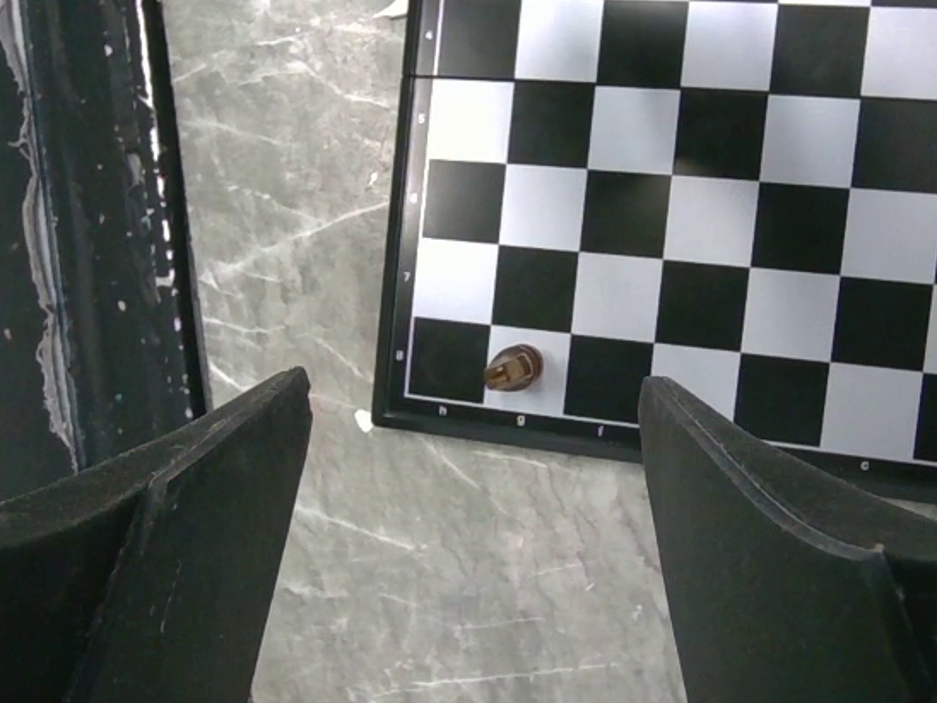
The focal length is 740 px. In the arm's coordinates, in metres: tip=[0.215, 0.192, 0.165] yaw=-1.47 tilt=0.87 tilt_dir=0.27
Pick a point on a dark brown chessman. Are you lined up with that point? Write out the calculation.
Dark brown chessman: at (518, 363)
Spot straight below the gripper: (557, 343)
Gap right in the image ≈ -0.008 m
Gap up in the image ≈ -0.004 m
Image right, in the arm's axes = (cos(yaw), sin(yaw)) = (cos(-1.47), sin(-1.47)) = (0.101, -0.995)
Image up, in the arm's axes = (-sin(yaw), cos(yaw)) = (0.995, 0.101)
Move = gap right × image right + gap up × image up = -0.008 × (0.101, -0.995) + (-0.004) × (0.995, 0.101) = (-0.005, 0.008) m
Target = tip + move = (0.215, 0.192) + (-0.005, 0.008) = (0.210, 0.200) m
Distance to move = √((-0.005)² + 0.008²) = 0.009 m
Lined up (within 0.02 m)? 0.009 < 0.02, so yes
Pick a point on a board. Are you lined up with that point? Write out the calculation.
Board: at (795, 175)
Spot straight below the gripper: (557, 343)
Gap right in the image ≈ 0.088 m
Gap up in the image ≈ 0.062 m
Image right, in the arm's axes = (cos(yaw), sin(yaw)) = (cos(-1.47), sin(-1.47)) = (0.101, -0.995)
Image up, in the arm's axes = (-sin(yaw), cos(yaw)) = (0.995, 0.101)
Move = gap right × image right + gap up × image up = 0.088 × (0.101, -0.995) + 0.062 × (0.995, 0.101) = (0.071, -0.081) m
Target = tip + move = (0.215, 0.192) + (0.071, -0.081) = (0.286, 0.111) m
Distance to move = √(0.071² + (-0.081)²) = 0.108 m
Lined up (within 0.02 m)? 0.108 ≥ 0.02, so no
